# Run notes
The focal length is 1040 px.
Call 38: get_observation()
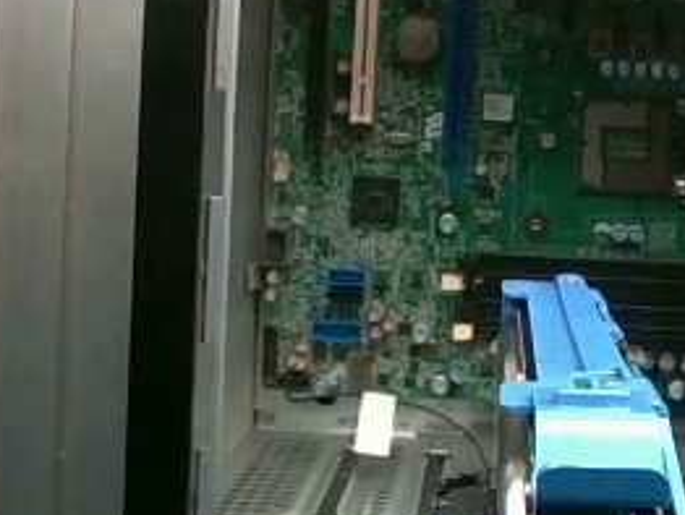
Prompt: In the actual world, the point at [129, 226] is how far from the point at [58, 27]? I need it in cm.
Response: roughly 9.7 cm

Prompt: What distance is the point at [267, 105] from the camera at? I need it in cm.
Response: roughly 46.5 cm

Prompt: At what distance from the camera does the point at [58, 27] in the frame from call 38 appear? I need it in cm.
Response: roughly 49.3 cm

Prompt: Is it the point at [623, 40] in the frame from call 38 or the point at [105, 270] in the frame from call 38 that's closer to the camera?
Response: the point at [623, 40] in the frame from call 38

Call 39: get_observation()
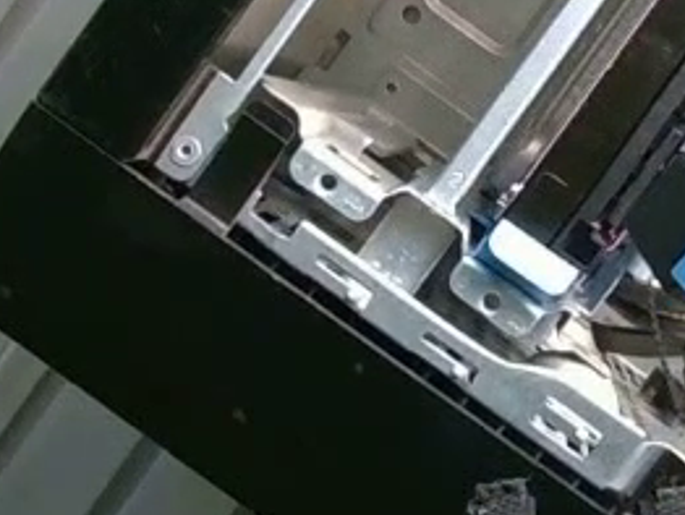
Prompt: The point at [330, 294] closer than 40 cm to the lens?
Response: yes

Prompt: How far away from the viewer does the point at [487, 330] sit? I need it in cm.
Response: roughly 18.9 cm

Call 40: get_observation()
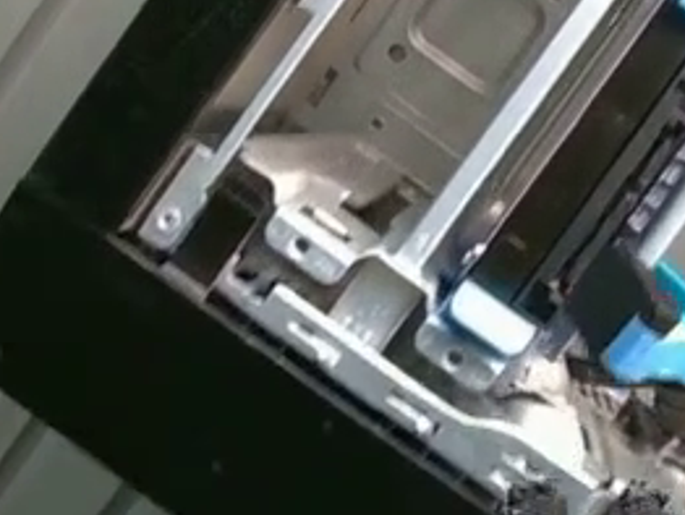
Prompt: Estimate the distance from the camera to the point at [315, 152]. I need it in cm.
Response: roughly 26.4 cm

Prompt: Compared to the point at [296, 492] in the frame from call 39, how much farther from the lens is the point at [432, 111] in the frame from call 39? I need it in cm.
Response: roughly 15.8 cm

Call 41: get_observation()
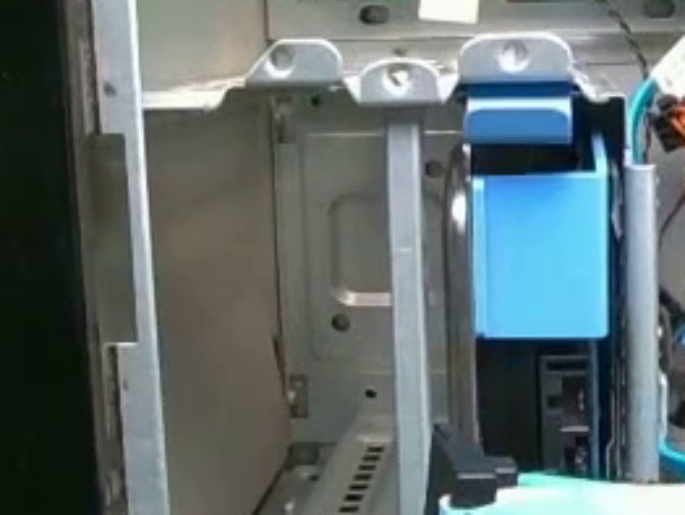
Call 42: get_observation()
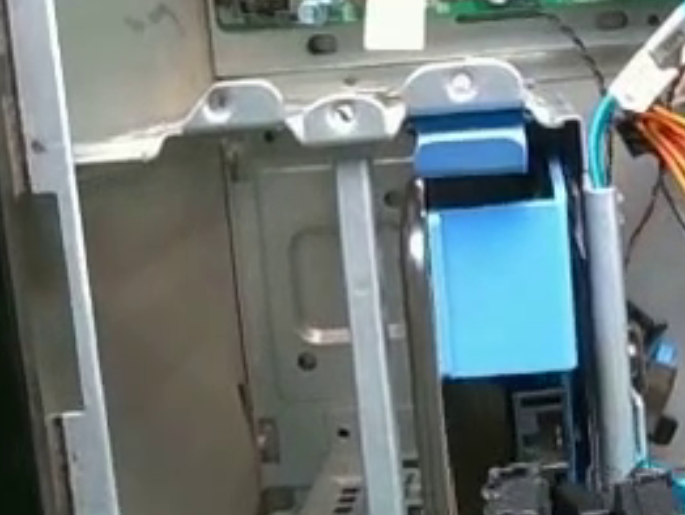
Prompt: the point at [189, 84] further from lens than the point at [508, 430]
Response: yes

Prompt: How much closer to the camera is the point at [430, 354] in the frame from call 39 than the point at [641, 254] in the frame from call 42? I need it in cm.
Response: 12.9 cm

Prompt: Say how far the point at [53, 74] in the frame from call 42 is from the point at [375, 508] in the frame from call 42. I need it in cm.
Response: roughly 8.3 cm

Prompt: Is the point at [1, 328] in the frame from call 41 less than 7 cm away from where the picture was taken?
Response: no

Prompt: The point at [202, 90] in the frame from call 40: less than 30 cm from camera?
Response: yes

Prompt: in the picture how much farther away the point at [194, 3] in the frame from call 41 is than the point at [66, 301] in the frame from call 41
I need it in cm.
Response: roughly 8.8 cm

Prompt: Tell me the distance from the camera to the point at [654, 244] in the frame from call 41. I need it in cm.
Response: roughly 17.0 cm

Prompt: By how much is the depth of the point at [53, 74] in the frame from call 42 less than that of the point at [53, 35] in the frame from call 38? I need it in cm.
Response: 34.2 cm

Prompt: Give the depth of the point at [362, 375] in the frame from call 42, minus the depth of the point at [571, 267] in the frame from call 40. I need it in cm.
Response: -3.1 cm

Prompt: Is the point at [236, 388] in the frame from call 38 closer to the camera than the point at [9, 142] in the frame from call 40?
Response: no

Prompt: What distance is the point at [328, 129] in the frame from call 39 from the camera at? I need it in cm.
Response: roughly 20.9 cm

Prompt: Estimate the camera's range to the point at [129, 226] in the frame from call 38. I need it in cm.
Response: roughly 50.0 cm

